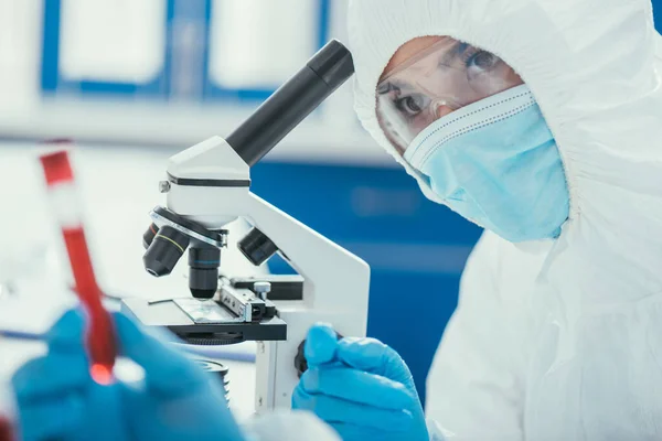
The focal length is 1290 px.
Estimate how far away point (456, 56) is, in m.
1.025
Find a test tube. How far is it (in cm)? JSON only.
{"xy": [79, 262], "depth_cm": 66.5}
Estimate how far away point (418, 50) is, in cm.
103.8
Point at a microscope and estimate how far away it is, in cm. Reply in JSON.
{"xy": [271, 232], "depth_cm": 99.9}
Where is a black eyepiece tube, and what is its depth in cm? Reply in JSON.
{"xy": [292, 103], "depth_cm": 99.5}
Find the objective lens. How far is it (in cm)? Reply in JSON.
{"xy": [164, 251], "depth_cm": 94.2}
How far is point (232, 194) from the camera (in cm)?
96.3
